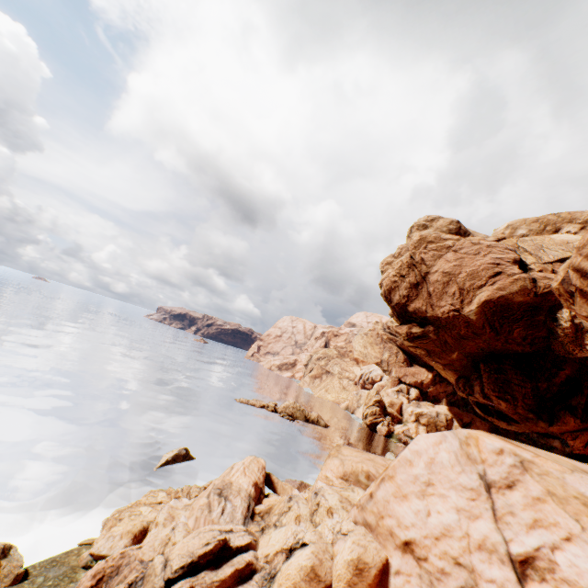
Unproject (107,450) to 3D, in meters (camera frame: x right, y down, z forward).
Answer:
(-14.52, 12.22, 22.94)

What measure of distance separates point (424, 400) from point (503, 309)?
48582 millimetres

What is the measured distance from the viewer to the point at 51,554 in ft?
43.1

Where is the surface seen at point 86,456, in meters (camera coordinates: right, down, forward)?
(-15.04, 11.77, 21.34)

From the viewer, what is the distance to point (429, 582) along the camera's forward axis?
813 centimetres

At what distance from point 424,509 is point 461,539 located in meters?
1.05

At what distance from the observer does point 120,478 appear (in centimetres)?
1998

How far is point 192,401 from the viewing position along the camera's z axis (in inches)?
1703

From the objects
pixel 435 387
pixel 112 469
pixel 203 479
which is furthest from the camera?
pixel 435 387

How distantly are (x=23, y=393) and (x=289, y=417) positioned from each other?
115ft

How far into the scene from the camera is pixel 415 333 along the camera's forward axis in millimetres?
40031

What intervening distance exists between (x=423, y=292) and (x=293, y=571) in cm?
3563

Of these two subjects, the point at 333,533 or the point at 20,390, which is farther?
the point at 20,390

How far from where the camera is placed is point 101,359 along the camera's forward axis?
51000mm

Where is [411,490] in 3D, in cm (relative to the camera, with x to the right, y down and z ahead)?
(367, 615, 921)

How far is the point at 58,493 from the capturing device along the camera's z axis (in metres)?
16.8

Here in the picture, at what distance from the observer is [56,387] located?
32469 mm

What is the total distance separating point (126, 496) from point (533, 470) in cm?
2133

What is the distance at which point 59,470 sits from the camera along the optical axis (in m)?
18.8

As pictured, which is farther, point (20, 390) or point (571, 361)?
point (571, 361)

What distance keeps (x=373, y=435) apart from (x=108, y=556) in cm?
5434

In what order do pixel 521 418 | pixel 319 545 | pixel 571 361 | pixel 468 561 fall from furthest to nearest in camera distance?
1. pixel 521 418
2. pixel 571 361
3. pixel 319 545
4. pixel 468 561

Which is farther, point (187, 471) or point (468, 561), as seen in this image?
point (187, 471)
